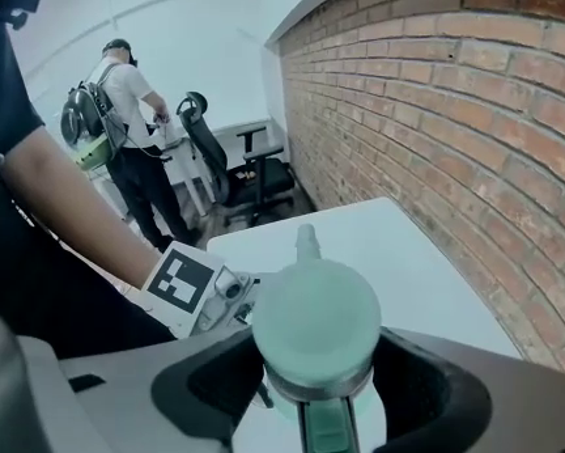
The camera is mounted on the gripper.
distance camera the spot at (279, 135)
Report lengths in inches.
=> Roughly 86.4 in
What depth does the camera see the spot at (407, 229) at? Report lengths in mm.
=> Roughly 478 mm
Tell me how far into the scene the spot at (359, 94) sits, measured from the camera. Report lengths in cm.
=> Roughly 61.3 cm
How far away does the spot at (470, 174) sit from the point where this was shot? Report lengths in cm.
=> Roughly 28.3 cm
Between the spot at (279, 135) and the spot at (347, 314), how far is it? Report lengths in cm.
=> Roughly 238.5 cm
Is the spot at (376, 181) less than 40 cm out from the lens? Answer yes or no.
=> No
